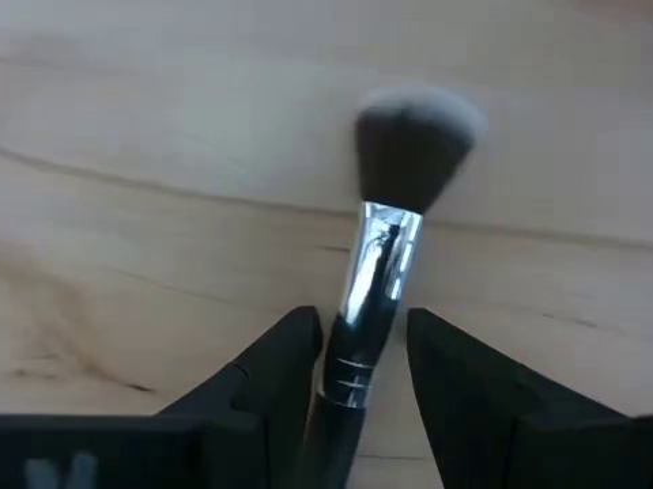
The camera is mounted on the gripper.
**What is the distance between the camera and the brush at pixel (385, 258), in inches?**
approx. 3.7 in

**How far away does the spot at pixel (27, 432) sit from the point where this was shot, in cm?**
approx. 3.6 cm

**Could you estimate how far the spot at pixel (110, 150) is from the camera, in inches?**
approx. 3.5 in

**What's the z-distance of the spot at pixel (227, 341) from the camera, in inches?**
approx. 3.7 in

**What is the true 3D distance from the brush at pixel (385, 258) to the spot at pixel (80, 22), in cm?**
approx. 7.9 cm

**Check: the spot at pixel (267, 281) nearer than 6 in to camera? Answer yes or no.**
yes

